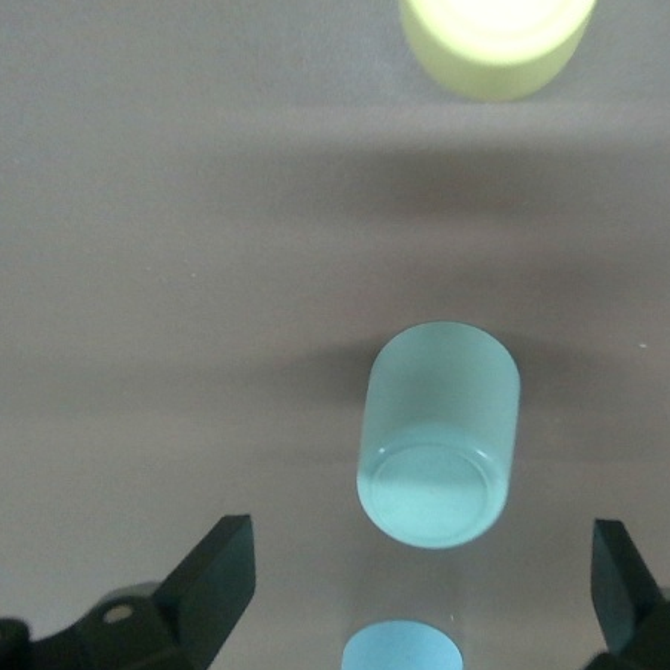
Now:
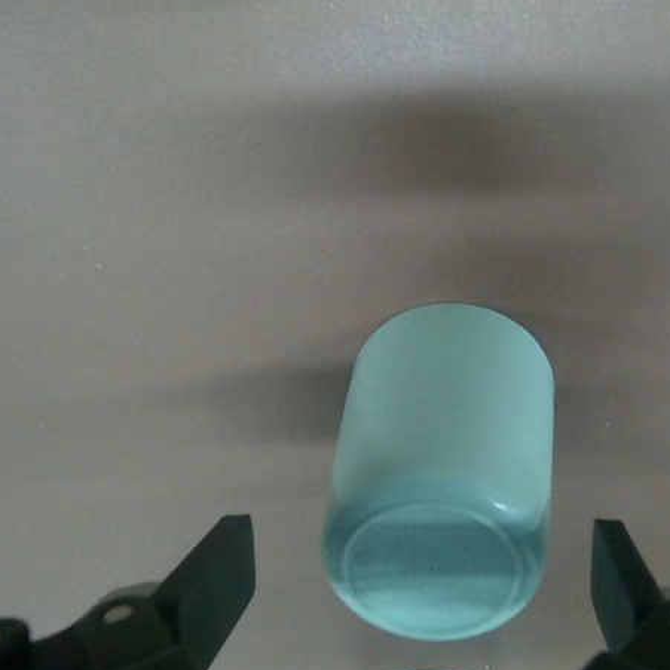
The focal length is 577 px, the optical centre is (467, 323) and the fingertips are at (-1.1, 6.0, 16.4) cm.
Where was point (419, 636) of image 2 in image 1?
[418, 542]
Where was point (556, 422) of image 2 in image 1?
[520, 420]
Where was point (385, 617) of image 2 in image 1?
[394, 525]
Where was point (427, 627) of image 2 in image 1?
[422, 536]
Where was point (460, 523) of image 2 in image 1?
[452, 459]
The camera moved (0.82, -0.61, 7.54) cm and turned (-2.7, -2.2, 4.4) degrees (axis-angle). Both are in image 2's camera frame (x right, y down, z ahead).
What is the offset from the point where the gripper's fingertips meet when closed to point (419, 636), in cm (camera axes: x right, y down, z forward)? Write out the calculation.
Match in image 1: (418, 542)
Lens distortion: small
Without the rotation = (418, 542) rotated by (2.7, 2.2, -4.4) degrees = (456, 513)
Shift in y = 513 - 636 = -123 px
Pixels from centre = 513 - 323 = 190 px
Depth = (focal length * move down - pixels from centre * move ahead) / shift = (577 * (-0.61) - 190 * 7.54) / (-123) = (-351.97 - 1432.6) / (-123) = -1784.57 / (-123) = 14.5 cm
Right of the camera = (x - centre x) * depth / focal length = (419 - 467) * 14.5 / 577 = -1.2 cm
Down from the camera = (y - centre y) * depth / focal length = (636 - 323) * 14.5 / 577 = 7.9 cm
Offset = (right, down, depth) - fingertips = (-1.2, 7.9, 14.5) - (-1.1, 6.0, 16.4) = (-0.1, 1.9, -1.9) cm
Is that point where the fingertips would close? maybe
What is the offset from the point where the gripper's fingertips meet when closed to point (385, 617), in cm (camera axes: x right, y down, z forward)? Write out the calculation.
Match in image 1: (394, 525)
Lens distortion: small
Without the rotation = (394, 525) rotated by (2.7, 2.2, -4.4) degrees = (432, 498)
Shift in y = 498 - 617 = -119 px
Pixels from centre = 498 - 323 = 175 px
Depth = (focal length * move down - pixels from centre * move ahead) / shift = (577 * (-0.61) - 175 * 7.54) / (-119) = (-351.97 - 1319.5) / (-119) = -1671.47 / (-119) = 14.0 cm
Right of the camera = (x - centre x) * depth / focal length = (385 - 467) * 14.0 / 577 = -2.0 cm
Down from the camera = (y - centre y) * depth / focal length = (617 - 323) * 14.0 / 577 = 7.1 cm
Offset = (right, down, depth) - fingertips = (-2.0, 7.1, 14.0) - (-1.1, 6.0, 16.4) = (-0.9, 1.1, -2.4) cm
Is that point where the fingertips would close? yes
